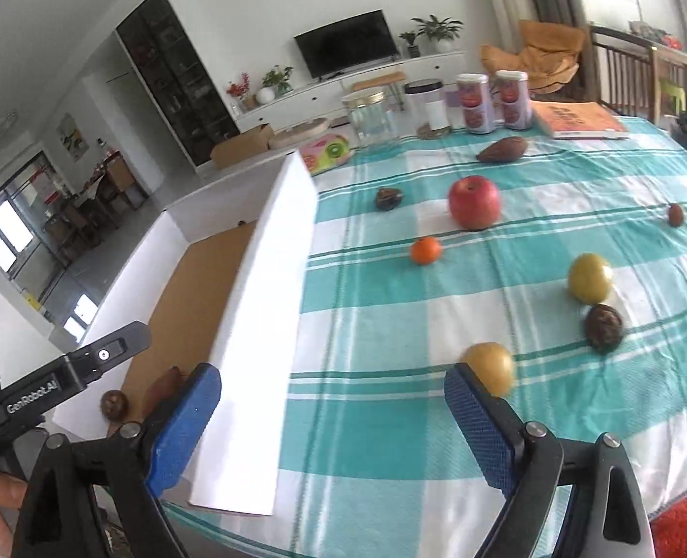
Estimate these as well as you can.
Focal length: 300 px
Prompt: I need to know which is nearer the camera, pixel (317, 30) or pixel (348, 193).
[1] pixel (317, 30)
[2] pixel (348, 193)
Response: [2] pixel (348, 193)

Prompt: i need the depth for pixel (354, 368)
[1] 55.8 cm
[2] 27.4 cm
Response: [2] 27.4 cm

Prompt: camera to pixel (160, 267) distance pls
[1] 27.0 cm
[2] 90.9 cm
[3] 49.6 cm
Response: [3] 49.6 cm

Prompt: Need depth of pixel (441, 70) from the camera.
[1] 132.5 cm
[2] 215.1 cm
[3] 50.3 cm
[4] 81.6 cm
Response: [2] 215.1 cm

